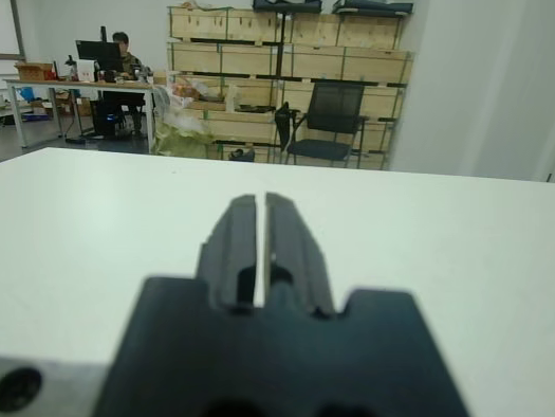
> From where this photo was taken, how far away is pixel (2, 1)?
about 411.7 centimetres
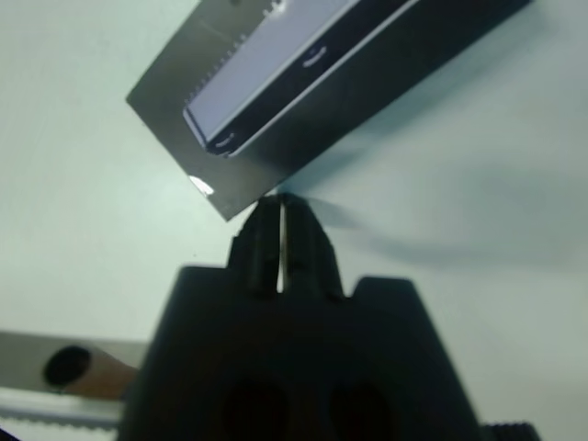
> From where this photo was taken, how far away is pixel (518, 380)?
about 12.0 centimetres
